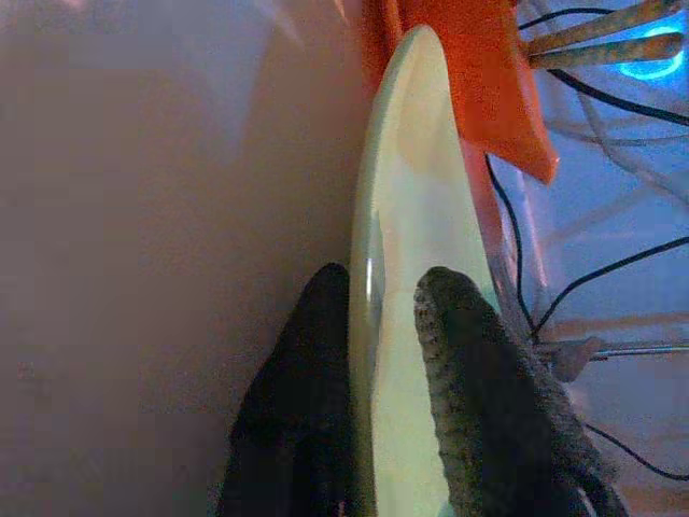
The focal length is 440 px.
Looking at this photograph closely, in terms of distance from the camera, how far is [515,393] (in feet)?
0.205

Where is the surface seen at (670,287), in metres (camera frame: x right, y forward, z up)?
(0.357, 0.488, -0.028)

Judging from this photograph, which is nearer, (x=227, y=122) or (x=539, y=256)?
(x=227, y=122)

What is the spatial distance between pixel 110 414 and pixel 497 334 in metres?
0.062

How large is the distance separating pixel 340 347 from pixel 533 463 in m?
0.031

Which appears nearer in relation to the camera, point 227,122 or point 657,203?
point 227,122

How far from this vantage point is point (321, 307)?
0.075 m

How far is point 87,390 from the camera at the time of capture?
64 millimetres

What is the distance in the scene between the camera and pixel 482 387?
0.210 feet

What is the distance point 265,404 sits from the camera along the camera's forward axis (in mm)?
62

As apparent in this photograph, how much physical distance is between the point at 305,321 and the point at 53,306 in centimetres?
3.7

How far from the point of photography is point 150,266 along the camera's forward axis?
0.239 feet

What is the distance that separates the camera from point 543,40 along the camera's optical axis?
179mm

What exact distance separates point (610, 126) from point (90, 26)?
46.4cm

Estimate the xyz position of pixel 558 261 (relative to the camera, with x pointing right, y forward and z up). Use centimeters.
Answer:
(24.8, 52.2, 0.0)

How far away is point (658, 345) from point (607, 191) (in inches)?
8.82

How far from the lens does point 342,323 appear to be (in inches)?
2.92

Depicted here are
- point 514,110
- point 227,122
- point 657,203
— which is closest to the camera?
point 227,122

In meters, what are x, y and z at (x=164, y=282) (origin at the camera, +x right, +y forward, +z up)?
(-0.032, 0.074, -0.004)

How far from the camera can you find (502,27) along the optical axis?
0.617 ft

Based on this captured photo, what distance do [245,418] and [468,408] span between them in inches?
1.25

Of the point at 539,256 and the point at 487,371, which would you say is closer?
the point at 487,371

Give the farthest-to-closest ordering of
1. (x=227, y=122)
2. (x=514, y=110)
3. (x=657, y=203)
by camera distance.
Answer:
1. (x=657, y=203)
2. (x=514, y=110)
3. (x=227, y=122)
